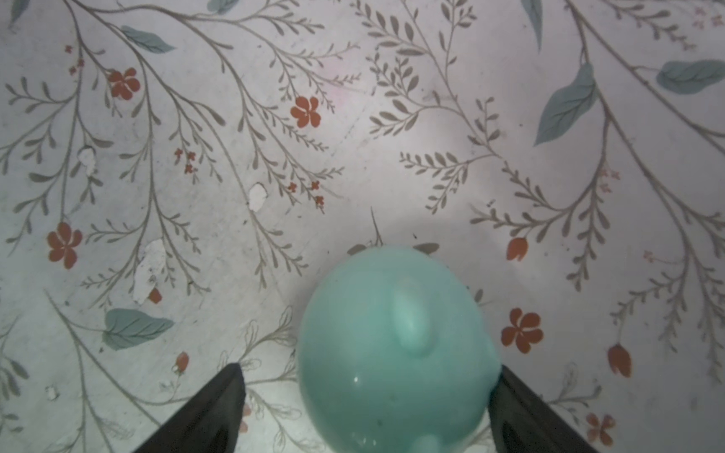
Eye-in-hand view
(1) what depth is pixel (67, 347) at
Solution: It's about 12.9 cm away.
(2) What's the z-distance of pixel (626, 42) from the camera?
Solution: It's roughly 12.0 cm from the lens.
(3) Give me the range from the camera to pixel (600, 444).
Solution: About 11.1 cm.
(4) Give me the depth of pixel (592, 398).
Solution: Roughly 11.2 cm from the viewpoint.
